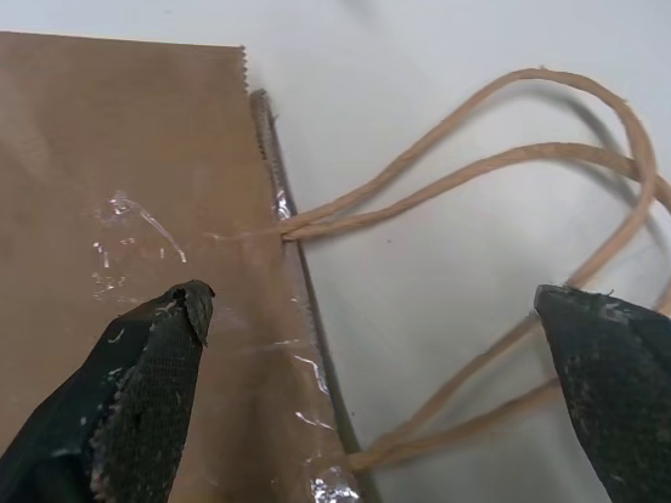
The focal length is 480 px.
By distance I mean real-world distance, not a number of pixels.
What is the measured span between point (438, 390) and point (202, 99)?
0.108 metres

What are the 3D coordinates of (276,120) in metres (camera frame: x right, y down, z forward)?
(-0.020, -0.043, 0.161)

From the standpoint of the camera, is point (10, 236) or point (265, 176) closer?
point (10, 236)

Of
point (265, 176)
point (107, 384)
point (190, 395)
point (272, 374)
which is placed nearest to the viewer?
point (107, 384)

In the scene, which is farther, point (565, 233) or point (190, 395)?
point (565, 233)

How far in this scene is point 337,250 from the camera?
13.6 cm

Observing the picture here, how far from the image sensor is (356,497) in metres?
0.102

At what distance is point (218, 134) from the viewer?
14.4cm

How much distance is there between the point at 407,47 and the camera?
5.95 inches

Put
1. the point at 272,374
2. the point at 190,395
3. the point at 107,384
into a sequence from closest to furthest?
the point at 107,384
the point at 190,395
the point at 272,374

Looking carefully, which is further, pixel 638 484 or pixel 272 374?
pixel 272 374

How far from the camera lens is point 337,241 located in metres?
0.137

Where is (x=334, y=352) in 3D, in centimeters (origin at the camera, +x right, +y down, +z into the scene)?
(0.0, 2.7, 12.6)

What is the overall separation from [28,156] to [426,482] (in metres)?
0.129

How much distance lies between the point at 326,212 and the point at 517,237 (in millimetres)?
53

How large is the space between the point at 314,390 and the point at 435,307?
0.037 metres

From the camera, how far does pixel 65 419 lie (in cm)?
6.0

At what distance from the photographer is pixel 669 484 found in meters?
0.062

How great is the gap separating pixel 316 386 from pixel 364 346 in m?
0.018

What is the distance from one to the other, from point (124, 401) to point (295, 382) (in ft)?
0.172

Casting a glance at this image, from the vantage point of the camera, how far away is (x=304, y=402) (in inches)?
4.30

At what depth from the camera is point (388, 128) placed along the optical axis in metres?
0.144

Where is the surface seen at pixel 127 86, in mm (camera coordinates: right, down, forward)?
(-61, -48, 140)
